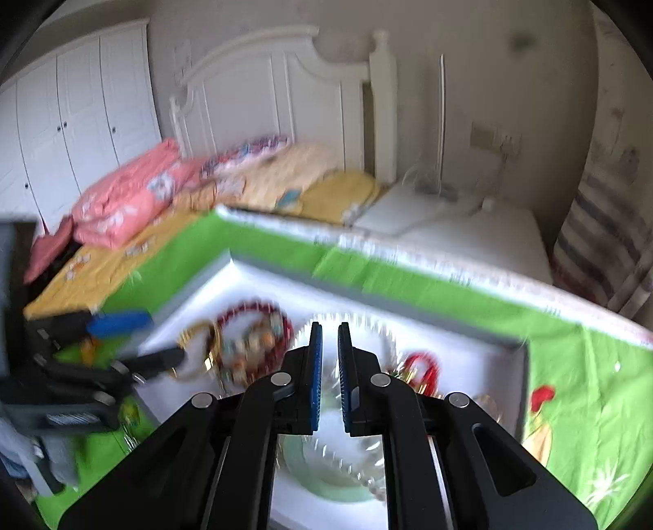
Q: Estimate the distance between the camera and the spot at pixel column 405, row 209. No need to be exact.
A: 668mm
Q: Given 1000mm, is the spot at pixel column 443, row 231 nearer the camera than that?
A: yes
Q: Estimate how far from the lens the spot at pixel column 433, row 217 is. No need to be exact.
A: 623mm
